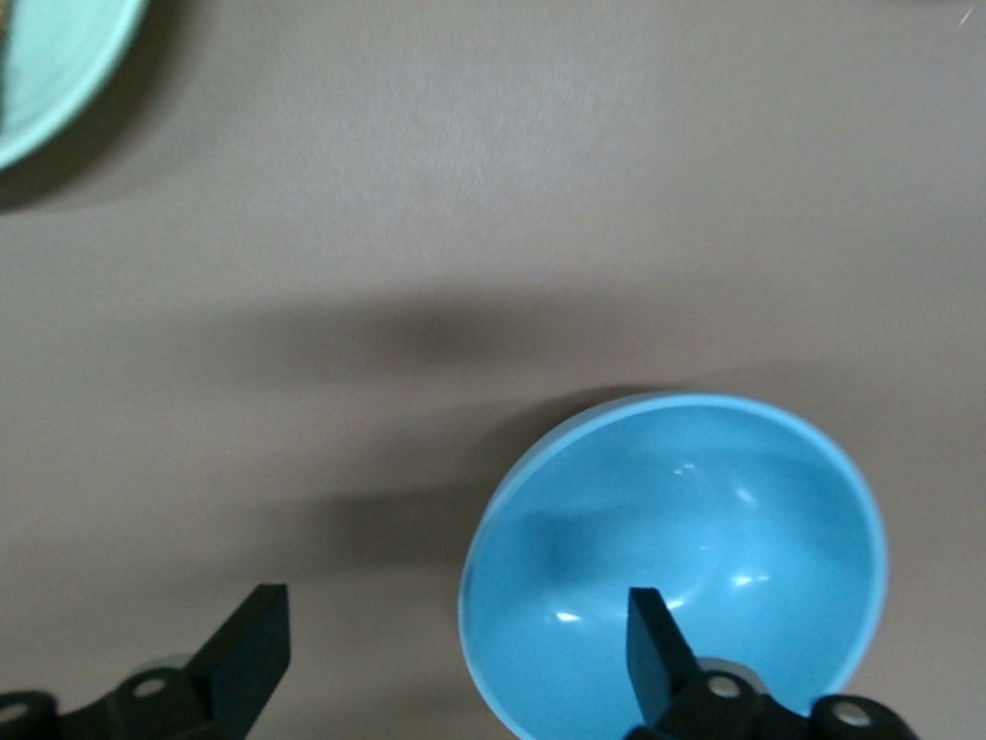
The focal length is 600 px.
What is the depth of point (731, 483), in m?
0.216
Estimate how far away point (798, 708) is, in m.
0.203
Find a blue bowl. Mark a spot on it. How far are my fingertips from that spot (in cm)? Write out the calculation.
Where the fingertips would meet: pixel (460, 602), depth ~ 16.4 cm
Blue bowl: pixel (678, 557), depth ~ 23.0 cm
Forward = object depth - fingertip depth = 23.0 - 16.4 = 6.6 cm
Right of the fingertips ~ 8.0 cm
Down from the fingertips ~ 0.8 cm
Total distance = sqrt(forward**2 + right**2 + down**2) = sqrt(6.6**2 + 8.0**2 + 0.8**2) = 10.4 cm
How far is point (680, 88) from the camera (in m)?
0.195
